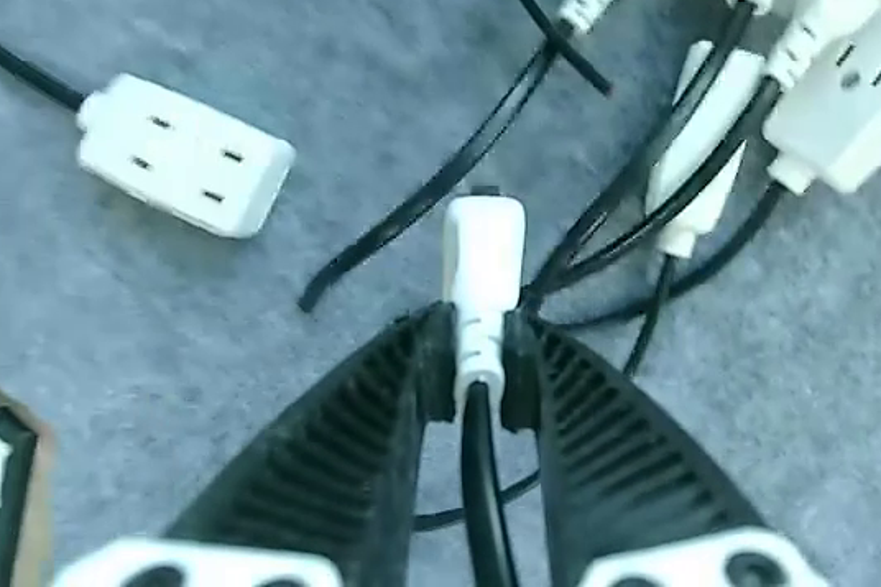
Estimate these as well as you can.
**How far off is the white plug at (484, 250) from whoever took this picture? Roughly is fine.**
134 mm.

**Distance of the lone socket block at (186, 153) relative to the white plug at (484, 250)? Roughly is fine.**
111 mm.

**What width must the gripper clear to close on the lone socket block at (186, 153)? Roughly is fine.**
31 mm.

**What is the maximum extent of the lone socket block at (186, 153)? Roughly is fine.**
58 mm.

